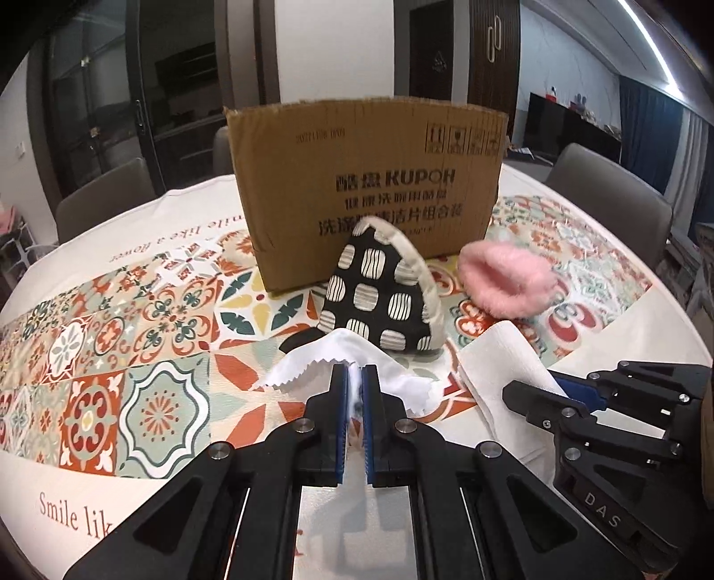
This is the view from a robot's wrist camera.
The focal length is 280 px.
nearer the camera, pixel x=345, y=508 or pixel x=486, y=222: pixel x=345, y=508
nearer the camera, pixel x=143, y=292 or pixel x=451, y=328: pixel x=451, y=328
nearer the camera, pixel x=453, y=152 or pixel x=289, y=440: pixel x=289, y=440
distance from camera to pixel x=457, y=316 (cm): 21.4
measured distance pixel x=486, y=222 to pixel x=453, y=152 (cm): 9.5
